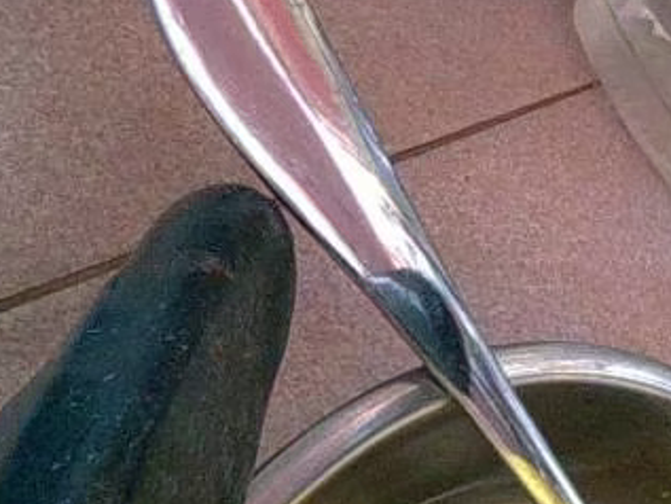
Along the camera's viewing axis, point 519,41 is 20.7 cm out.
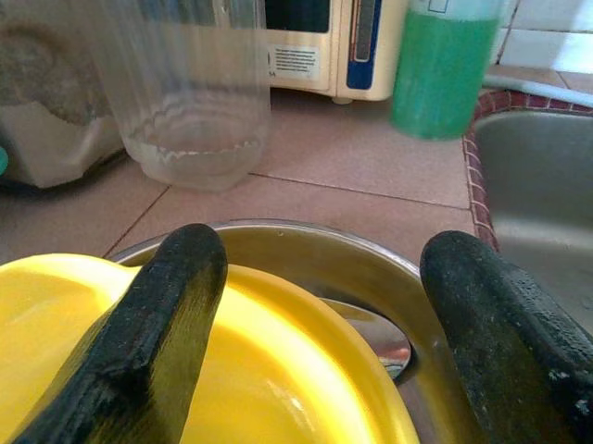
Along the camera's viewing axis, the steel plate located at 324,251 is 18.0 cm out.
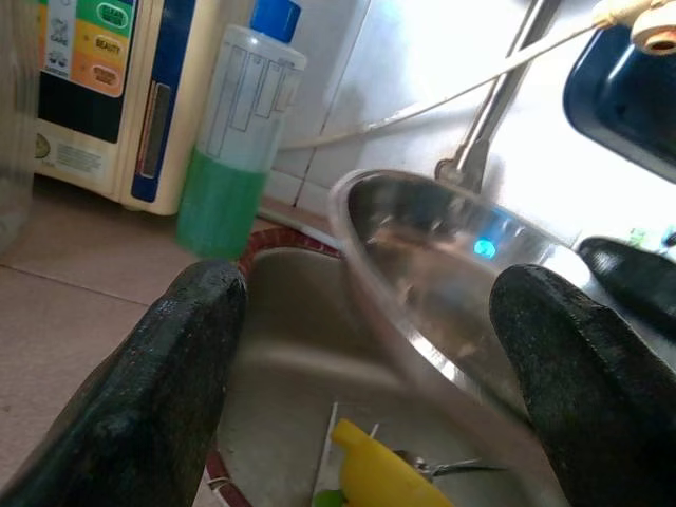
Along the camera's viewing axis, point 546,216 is 57.0 cm out.
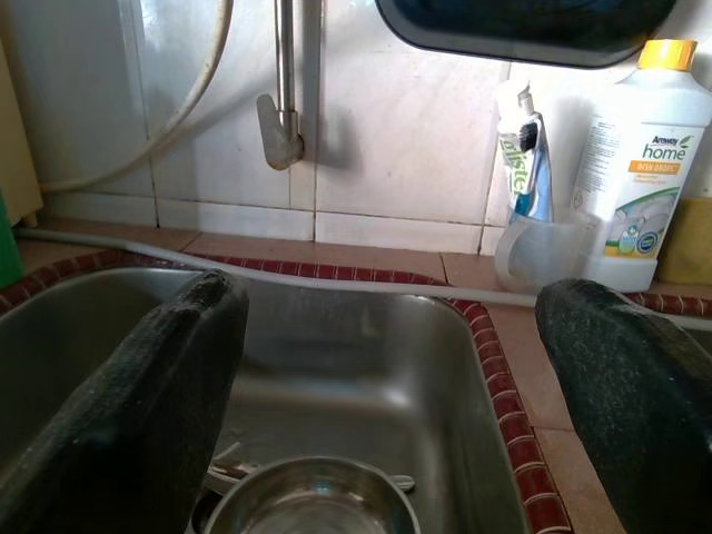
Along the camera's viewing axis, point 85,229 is 51.6 cm out.
